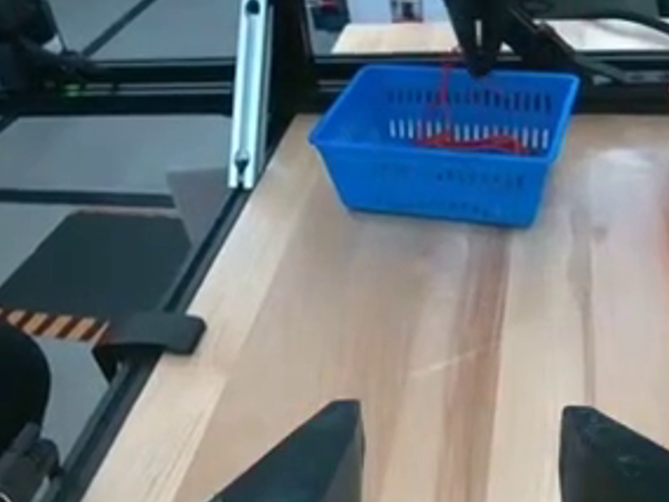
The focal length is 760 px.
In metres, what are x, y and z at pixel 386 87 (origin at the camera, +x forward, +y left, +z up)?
(0.547, -0.038, 0.115)

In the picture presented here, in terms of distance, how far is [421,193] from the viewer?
476 mm

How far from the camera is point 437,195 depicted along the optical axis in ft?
1.55

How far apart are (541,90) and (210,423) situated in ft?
1.01

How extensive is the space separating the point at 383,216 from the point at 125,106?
0.29m

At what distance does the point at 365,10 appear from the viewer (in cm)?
230.3

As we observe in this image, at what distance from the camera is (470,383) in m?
0.38

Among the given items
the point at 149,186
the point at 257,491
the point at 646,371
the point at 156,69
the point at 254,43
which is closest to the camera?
the point at 257,491

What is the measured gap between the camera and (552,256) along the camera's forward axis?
44.5 centimetres

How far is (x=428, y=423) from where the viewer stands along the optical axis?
0.36 metres

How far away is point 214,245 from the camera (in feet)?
1.65

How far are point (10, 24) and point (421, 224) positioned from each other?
1.290ft

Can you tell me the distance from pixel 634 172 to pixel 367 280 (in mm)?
204

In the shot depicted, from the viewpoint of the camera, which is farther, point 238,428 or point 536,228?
point 536,228

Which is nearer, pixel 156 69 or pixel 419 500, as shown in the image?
pixel 419 500

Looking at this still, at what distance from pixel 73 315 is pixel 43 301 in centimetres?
11.1

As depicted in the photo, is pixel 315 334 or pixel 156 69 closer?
pixel 315 334

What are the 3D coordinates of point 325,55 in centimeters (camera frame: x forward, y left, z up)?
(64.7, 0.6, 16.2)

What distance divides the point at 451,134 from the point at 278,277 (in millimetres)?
176

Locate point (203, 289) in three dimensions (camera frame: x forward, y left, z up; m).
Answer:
(0.467, 0.078, -0.024)

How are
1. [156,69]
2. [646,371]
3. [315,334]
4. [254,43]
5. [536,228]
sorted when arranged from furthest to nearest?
[156,69]
[254,43]
[536,228]
[315,334]
[646,371]

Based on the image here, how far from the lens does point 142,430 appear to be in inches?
15.08

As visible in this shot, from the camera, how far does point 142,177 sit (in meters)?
2.26
